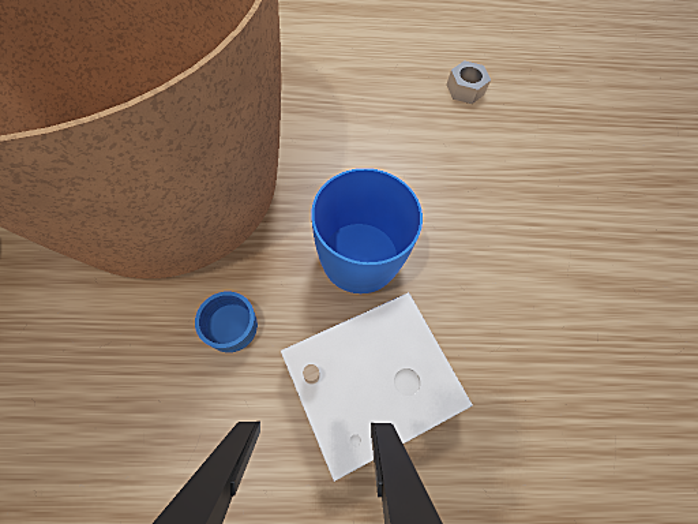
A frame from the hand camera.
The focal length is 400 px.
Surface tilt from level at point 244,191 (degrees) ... 83°
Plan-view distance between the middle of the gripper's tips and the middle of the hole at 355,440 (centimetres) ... 2.3 cm
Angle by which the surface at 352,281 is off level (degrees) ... 85°
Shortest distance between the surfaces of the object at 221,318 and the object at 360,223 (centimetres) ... 6.5 cm
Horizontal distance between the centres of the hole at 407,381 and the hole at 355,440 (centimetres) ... 5.3 cm
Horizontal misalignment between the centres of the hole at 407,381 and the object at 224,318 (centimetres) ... 14.5 cm
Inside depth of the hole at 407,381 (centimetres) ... 0.4 cm
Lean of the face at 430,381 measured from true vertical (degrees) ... 90°
